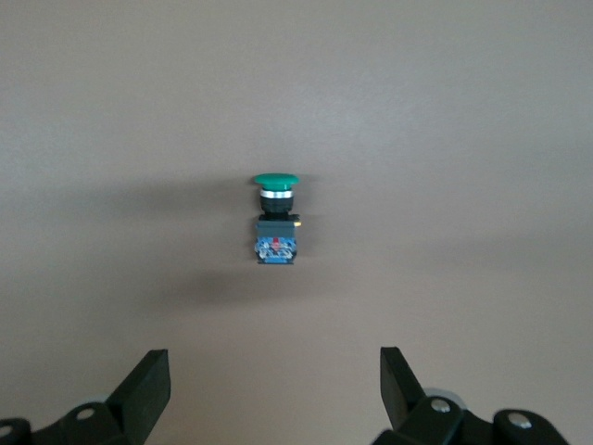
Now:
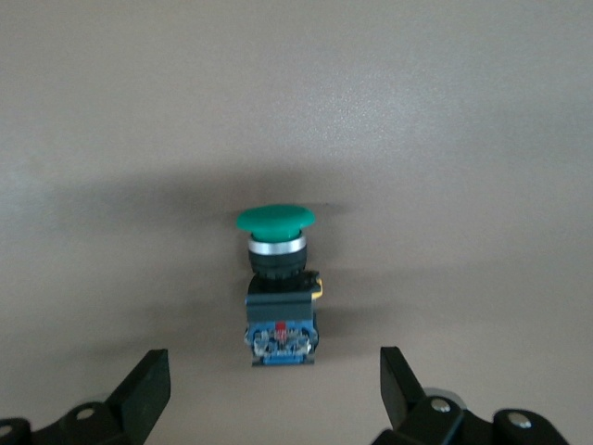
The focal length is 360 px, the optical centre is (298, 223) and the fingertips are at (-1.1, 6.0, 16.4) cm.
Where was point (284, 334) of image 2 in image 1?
[277, 245]
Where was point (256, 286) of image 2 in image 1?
[263, 216]
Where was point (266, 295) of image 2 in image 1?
[268, 221]
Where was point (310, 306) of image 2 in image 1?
[293, 230]
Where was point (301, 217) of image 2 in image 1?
[293, 179]
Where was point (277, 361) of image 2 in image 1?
[272, 261]
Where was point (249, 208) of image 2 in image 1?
[261, 172]
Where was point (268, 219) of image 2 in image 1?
[273, 177]
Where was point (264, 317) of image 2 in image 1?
[267, 234]
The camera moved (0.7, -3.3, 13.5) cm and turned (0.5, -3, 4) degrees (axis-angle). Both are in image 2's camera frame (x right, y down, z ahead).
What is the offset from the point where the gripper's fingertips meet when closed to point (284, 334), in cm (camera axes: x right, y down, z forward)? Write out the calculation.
In image 1: (277, 245)
Lens distortion: small
Corrected for the turn = (277, 245) rotated by (-0.5, 3, -4) degrees = (298, 249)
Parallax in y = 249 - 334 = -85 px
Pixels from centre = 249 - 223 = 26 px
Depth = (focal length * move down - pixels from centre * move ahead) / parallax = (360 * (-3.3) - 26 * 13.5) / (-85) = (-1188 - 351) / (-85) = -1539 / (-85) = 18.1 cm
Right of the camera = (x - centre x) * depth / focal length = (284 - 298) * 18.1 / 360 = -0.7 cm
Down from the camera = (y - centre y) * depth / focal length = (334 - 223) * 18.1 / 360 = 5.6 cm
From the fingertips = (right, down, depth) - fingertips = (-0.7, 5.6, 18.1) - (-1.1, 6.0, 16.4) = (0.4, -0.4, 1.7) cm
Between the fingers? no
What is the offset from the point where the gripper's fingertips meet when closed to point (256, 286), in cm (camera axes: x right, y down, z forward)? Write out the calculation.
In image 1: (263, 216)
Lens distortion: small
Corrected for the turn = (263, 216) rotated by (-0.5, 3, -4) degrees = (282, 221)
Parallax in y = 221 - 286 = -65 px
Pixels from centre = 221 - 223 = -2 px
Depth = (focal length * move down - pixels from centre * move ahead) / parallax = (360 * (-3.3) - (-2) * 13.5) / (-65) = (-1188 - (-27)) / (-65) = -1161 / (-65) = 17.9 cm
Right of the camera = (x - centre x) * depth / focal length = (256 - 298) * 17.9 / 360 = -2.1 cm
Down from the camera = (y - centre y) * depth / focal length = (286 - 223) * 17.9 / 360 = 3.1 cm
From the fingertips = (right, down, depth) - fingertips = (-2.1, 3.1, 17.9) - (-1.1, 6.0, 16.4) = (-1.0, -2.9, 1.5) cm
Between the fingers? no
